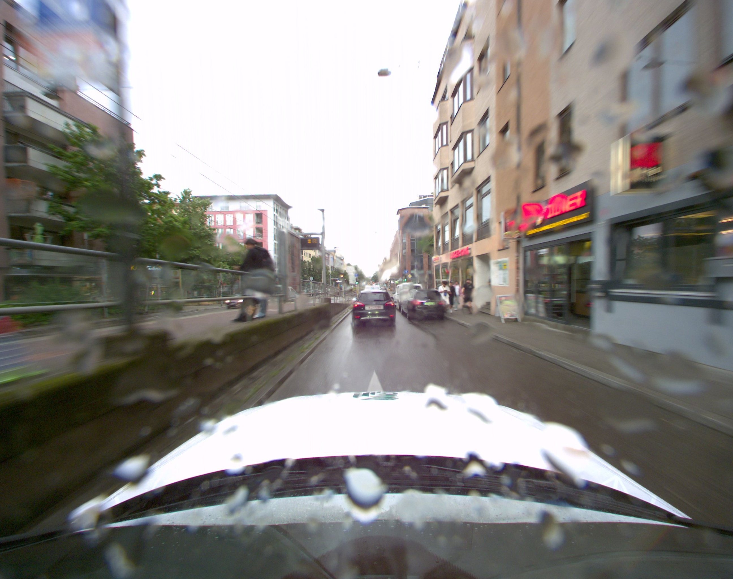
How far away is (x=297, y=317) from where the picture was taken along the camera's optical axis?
286 inches

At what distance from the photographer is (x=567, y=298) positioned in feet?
31.2

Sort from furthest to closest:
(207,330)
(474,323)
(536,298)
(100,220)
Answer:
(100,220) → (474,323) → (536,298) → (207,330)

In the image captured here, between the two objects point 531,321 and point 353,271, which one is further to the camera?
point 353,271

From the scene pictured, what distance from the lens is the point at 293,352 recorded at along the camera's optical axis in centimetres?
630

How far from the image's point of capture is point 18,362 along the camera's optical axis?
1877 millimetres

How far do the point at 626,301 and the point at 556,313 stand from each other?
4.20 metres

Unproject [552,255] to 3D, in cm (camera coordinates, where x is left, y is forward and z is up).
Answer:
(-563, 854, 99)

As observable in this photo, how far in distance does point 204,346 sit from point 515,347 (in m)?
6.64

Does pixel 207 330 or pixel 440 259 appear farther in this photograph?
pixel 440 259

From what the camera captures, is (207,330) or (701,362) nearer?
(207,330)

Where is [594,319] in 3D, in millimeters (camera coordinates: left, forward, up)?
(-5552, 6834, -786)

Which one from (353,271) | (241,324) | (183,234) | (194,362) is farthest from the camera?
(353,271)

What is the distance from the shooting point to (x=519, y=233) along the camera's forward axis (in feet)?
32.3

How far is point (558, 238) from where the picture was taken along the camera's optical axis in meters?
8.10

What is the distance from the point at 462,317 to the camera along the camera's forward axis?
12466 mm

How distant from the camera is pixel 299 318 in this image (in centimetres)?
742

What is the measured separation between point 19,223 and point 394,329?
23.6m

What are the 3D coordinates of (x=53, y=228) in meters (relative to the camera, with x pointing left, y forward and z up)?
(21.18, 18.28, 3.88)

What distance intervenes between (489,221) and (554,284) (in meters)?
4.76

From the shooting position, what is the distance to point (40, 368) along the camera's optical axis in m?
1.94

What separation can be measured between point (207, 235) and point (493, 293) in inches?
1373

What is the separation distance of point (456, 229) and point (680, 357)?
49.3 ft
